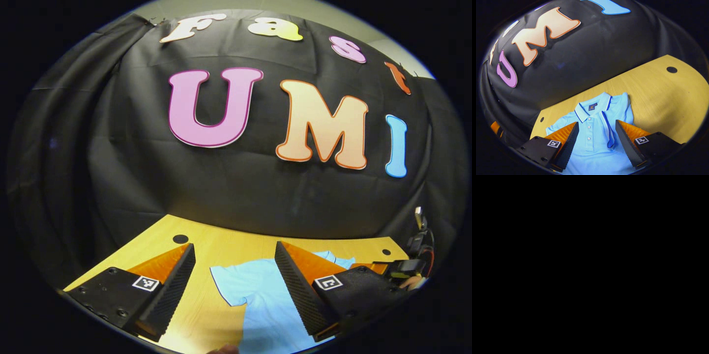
<question>what's the real distance pixel x=630, y=120 to the wooden table at x=658, y=97
Report lengths in mm. No need to be exact. Say it as you would aloud.</question>
<answer>One hundred twenty-four millimetres.</answer>
<question>Please compute the straight-line distance between pixel x=540, y=122 and the light blue polo shirt at x=595, y=145. Report lengths in mm. No need to be exact. Say it as you would aloud.</question>
<answer>Four hundred sixty-eight millimetres.</answer>
<question>So is the wooden table at x=658, y=97 further from the camera than 80 millimetres, would you say?</question>
<answer>Yes.</answer>
